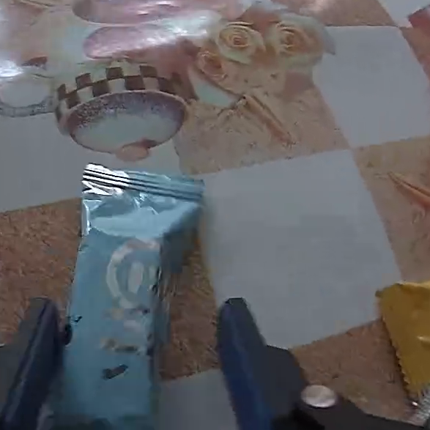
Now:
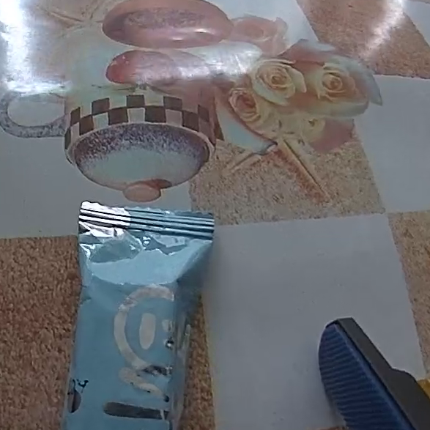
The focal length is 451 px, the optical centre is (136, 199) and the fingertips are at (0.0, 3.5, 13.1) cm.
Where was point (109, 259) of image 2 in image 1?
[107, 214]
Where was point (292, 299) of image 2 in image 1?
[275, 232]
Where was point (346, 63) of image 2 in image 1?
[298, 19]
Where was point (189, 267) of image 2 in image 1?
[176, 224]
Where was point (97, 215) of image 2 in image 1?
[99, 175]
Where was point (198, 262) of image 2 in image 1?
[186, 220]
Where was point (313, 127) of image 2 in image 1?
[276, 80]
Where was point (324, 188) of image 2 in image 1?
[291, 133]
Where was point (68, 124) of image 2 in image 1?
[57, 101]
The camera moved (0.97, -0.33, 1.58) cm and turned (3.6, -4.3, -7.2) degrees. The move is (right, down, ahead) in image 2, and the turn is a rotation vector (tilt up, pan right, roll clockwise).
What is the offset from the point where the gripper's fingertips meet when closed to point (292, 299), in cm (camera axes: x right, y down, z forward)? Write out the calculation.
Same point in image 1: (275, 232)
Lens distortion: too large to triangulate
Depth by eye ~ 11.7 cm
Right of the camera ~ 4.3 cm
Down from the camera ~ 2.8 cm
From the fingertips = (right, down, depth) - fingertips = (4.3, 2.8, 11.7) - (0.0, 3.5, 13.1) = (4.3, -0.7, -1.4) cm
Between the fingers? maybe
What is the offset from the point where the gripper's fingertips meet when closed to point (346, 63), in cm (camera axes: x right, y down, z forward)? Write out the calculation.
Same point in image 1: (298, 19)
Lens distortion: too large to triangulate
Depth by eye ~ 16.6 cm
Right of the camera ~ 8.7 cm
Down from the camera ~ -5.6 cm
From the fingertips = (right, down, depth) - fingertips = (8.7, -5.6, 16.6) - (0.0, 3.5, 13.1) = (8.7, -9.1, 3.5) cm
Between the fingers? no
